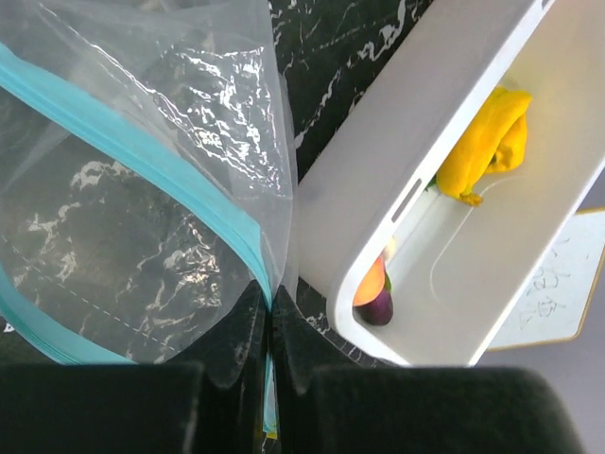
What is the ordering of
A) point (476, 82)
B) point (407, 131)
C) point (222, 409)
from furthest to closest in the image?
point (407, 131), point (476, 82), point (222, 409)

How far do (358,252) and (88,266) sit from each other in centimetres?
21.3

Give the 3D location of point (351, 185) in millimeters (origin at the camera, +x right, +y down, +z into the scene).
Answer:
(42, -36, 359)

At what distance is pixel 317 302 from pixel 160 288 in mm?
213

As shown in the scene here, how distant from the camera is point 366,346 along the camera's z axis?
0.34m

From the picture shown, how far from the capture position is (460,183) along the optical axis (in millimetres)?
510

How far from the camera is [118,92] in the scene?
28.8 centimetres

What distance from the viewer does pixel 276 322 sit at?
0.10m

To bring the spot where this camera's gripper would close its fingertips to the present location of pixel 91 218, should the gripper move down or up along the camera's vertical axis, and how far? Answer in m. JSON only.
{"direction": "up", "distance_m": 0.026}

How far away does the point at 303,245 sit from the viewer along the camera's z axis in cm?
37.4

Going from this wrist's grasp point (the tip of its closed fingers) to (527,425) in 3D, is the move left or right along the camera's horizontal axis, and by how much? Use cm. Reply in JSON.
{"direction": "right", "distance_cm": 3.0}

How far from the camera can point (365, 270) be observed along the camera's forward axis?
0.30 metres

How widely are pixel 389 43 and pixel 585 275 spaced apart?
56.8cm

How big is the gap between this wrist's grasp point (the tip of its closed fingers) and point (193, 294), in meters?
0.24

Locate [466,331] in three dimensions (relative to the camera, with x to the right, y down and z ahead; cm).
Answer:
(20.4, 13.1, 52.2)

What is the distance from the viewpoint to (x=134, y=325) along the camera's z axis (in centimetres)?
35.6

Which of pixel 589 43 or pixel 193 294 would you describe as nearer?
pixel 193 294

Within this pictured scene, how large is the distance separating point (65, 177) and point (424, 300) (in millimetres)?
461

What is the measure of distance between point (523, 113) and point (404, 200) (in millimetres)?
335

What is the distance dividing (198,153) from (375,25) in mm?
229

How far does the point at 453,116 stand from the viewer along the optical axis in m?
0.31

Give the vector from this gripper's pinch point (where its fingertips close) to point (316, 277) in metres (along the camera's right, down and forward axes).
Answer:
(0.023, 0.022, 0.198)

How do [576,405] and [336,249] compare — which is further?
[576,405]

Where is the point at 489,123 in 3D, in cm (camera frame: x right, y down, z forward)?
(22.0, -12.2, 49.7)

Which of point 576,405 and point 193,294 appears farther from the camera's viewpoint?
point 576,405

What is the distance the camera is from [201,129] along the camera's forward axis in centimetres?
33.9

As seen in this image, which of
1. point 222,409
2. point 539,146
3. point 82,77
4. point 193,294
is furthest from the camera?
point 539,146
